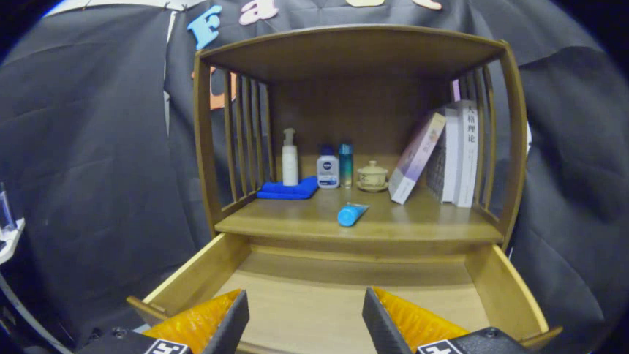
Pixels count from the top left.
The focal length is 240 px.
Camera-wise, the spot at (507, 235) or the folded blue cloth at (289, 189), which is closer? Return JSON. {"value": "spot at (507, 235)"}
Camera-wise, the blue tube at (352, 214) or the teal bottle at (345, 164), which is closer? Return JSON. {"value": "blue tube"}
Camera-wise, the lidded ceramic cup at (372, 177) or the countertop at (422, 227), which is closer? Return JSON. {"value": "countertop"}
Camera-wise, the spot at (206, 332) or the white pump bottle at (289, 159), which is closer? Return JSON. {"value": "spot at (206, 332)"}
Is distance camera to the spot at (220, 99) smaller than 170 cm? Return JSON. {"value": true}
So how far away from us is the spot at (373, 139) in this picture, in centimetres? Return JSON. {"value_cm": 64.7}
